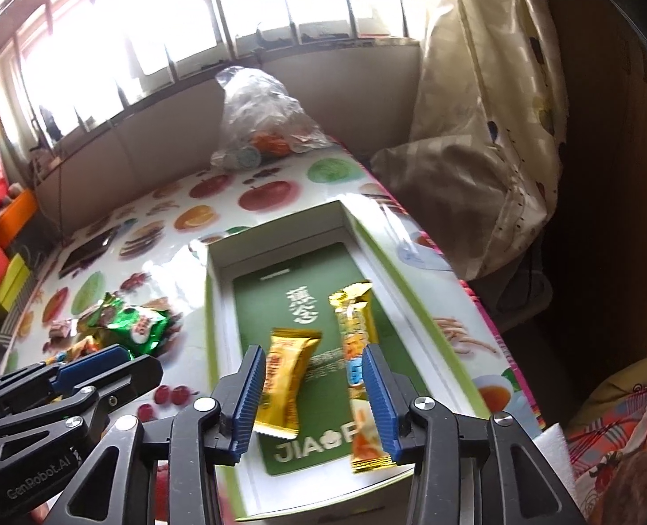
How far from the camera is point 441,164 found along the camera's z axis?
493 mm

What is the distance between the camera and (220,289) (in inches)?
9.82

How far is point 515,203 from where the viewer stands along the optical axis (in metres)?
0.429

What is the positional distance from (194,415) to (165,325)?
201 mm

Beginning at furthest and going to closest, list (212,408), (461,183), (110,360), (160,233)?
(461,183), (160,233), (110,360), (212,408)

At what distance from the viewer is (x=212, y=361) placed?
16.6 cm

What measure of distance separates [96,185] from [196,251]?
488mm

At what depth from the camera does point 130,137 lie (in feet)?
1.552

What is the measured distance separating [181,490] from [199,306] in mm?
229

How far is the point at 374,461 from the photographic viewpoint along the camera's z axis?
0.122m

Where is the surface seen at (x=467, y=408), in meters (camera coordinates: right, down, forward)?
(0.088, 0.086, 0.130)

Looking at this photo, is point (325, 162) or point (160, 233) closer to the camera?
point (160, 233)

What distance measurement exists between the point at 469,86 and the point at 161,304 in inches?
27.84

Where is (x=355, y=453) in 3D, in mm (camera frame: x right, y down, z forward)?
(20, 108, 127)

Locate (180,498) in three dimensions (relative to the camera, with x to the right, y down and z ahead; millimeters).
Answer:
(-30, 50, 36)

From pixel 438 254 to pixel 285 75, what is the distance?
51.1cm

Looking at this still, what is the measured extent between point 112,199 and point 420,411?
0.758 m

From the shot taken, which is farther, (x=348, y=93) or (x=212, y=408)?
(x=348, y=93)

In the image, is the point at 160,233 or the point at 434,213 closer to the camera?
the point at 160,233

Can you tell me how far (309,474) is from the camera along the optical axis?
12.9 centimetres

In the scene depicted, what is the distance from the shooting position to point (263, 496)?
12.0 centimetres

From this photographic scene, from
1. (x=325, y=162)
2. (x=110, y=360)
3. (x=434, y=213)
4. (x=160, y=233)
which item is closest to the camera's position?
(x=110, y=360)

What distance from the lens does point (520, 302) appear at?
0.519m
